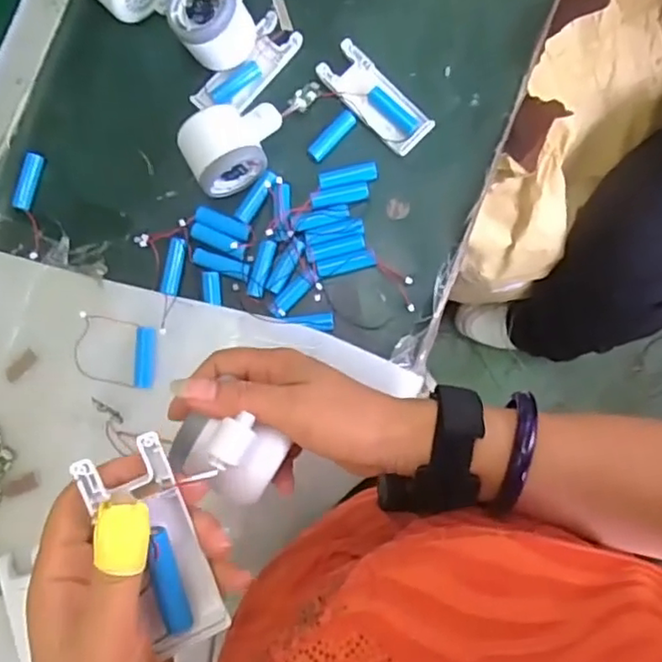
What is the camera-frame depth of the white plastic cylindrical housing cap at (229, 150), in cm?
51.9
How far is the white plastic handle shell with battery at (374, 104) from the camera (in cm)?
53.3
